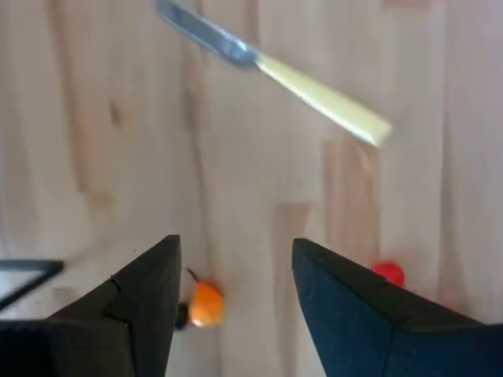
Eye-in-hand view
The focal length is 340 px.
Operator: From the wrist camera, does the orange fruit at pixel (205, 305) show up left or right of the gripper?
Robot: Left.
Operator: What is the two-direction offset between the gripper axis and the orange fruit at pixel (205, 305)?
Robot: 0.4 inches to the left, 5.3 inches down.
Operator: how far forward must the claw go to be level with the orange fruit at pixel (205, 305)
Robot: About 5.6 inches.
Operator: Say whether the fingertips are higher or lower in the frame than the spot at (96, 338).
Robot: Higher.
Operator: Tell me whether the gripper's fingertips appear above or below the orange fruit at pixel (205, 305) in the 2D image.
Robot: Above.
